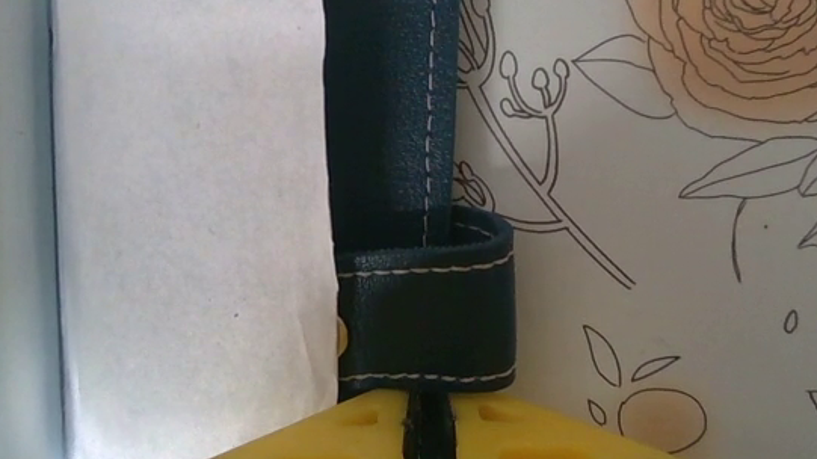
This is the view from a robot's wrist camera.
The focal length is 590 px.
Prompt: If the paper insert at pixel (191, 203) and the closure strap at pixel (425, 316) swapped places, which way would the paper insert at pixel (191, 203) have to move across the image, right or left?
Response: right

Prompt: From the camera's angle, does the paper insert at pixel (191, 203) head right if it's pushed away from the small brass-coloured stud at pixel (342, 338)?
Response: no

